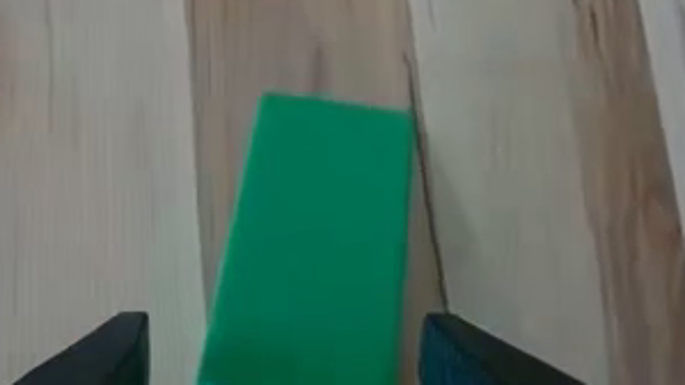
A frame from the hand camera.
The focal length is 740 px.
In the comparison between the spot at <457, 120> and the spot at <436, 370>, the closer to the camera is the spot at <436, 370>.
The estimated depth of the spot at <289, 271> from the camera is 121 millimetres.
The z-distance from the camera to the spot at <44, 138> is 138 millimetres.
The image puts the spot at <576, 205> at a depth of 145 millimetres.
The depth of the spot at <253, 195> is 128 millimetres.
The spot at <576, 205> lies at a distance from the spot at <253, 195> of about 61 millimetres.
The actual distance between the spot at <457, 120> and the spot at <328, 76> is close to 26 millimetres.
